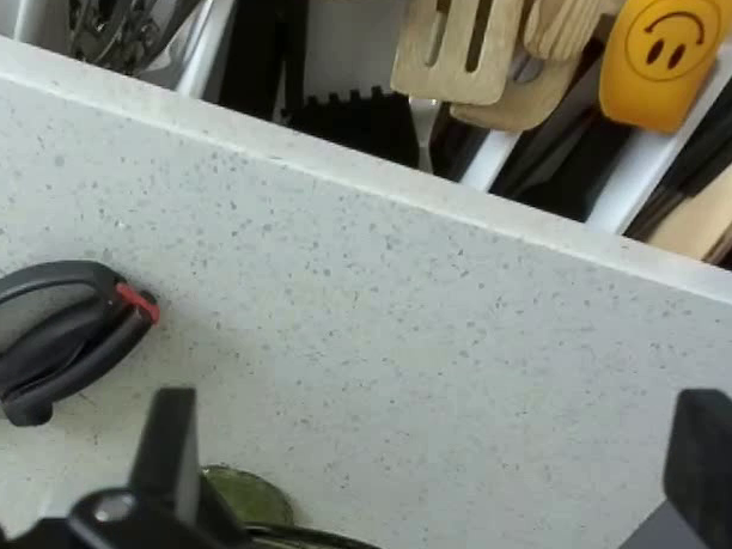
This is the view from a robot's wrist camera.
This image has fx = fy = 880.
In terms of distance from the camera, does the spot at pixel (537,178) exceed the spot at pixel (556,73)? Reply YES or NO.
YES.
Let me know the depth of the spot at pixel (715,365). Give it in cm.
50.0 cm.
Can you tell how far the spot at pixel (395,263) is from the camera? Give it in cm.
43.4 cm.
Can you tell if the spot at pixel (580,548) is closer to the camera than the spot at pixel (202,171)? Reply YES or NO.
NO.
